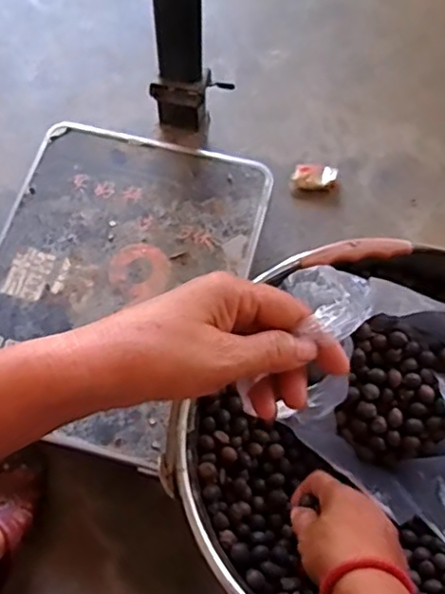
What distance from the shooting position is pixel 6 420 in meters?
0.266

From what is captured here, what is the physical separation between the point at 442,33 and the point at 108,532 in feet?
2.973

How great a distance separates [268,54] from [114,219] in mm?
436

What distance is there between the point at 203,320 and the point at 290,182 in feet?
2.144

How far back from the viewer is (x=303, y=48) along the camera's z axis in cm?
103.1

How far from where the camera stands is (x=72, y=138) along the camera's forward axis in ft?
2.741

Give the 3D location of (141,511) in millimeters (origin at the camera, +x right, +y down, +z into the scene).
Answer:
(-96, 255, 715)

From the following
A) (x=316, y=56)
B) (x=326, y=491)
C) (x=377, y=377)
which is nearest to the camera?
(x=326, y=491)

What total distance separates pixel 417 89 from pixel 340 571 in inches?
32.28

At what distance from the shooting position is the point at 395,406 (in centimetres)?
50.9

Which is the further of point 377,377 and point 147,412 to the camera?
point 147,412

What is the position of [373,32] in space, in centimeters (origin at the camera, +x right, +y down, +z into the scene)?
(24.4, -42.9, 104.1)

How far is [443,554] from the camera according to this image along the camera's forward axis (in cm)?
48.2

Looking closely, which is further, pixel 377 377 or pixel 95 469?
pixel 95 469

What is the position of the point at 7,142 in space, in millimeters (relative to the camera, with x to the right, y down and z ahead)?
(-339, -242, 964)

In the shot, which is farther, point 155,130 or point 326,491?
point 155,130

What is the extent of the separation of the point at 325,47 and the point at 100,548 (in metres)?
0.833

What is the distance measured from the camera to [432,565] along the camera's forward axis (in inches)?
18.72

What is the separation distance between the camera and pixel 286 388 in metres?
0.330

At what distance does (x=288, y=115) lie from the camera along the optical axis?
976mm

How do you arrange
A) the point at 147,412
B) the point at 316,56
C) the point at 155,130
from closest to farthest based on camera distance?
the point at 147,412 < the point at 155,130 < the point at 316,56

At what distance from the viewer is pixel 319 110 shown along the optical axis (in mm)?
979

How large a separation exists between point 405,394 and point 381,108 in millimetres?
600
